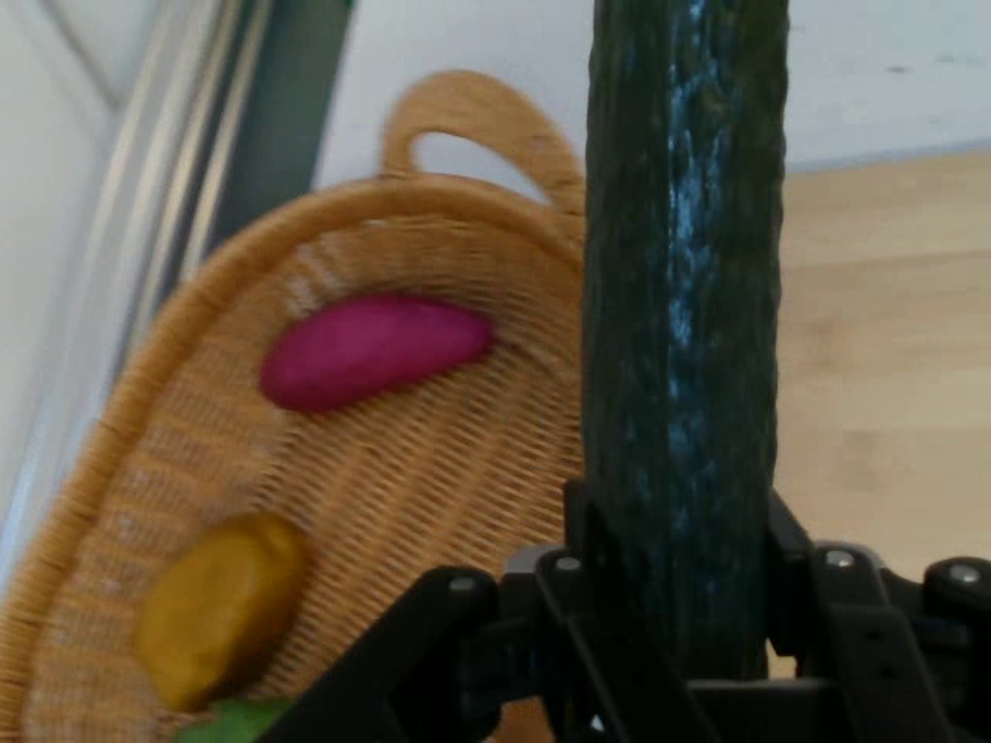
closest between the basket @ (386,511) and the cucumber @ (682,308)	cucumber
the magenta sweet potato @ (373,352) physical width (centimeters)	4
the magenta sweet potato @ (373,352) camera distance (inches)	16
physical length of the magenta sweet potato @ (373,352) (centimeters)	11
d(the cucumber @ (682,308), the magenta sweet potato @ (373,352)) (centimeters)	28
